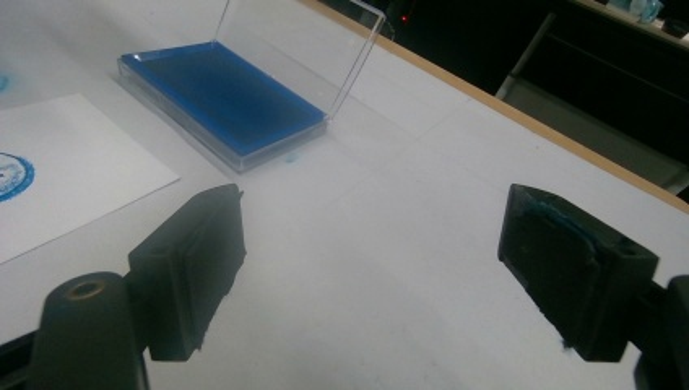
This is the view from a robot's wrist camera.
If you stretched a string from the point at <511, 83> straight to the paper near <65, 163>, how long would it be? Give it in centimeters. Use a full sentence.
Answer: A string stretched from the point at <511, 83> to the paper near <65, 163> would measure 171.0 cm.
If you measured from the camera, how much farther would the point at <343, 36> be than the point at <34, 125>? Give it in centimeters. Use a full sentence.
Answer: Along the optical axis, the point at <343, 36> is offset behind the point at <34, 125> by 5.6 cm.
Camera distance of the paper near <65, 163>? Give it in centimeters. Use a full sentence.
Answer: Measured from the camera, the paper near <65, 163> is 19.3 cm away.
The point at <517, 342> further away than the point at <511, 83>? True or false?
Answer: false
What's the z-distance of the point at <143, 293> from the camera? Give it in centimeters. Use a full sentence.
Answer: The distance between the camera and the point at <143, 293> comes out to 6.4 cm.
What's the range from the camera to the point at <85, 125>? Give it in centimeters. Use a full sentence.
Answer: In this image, the depth of the point at <85, 125> is roughly 21.7 cm.
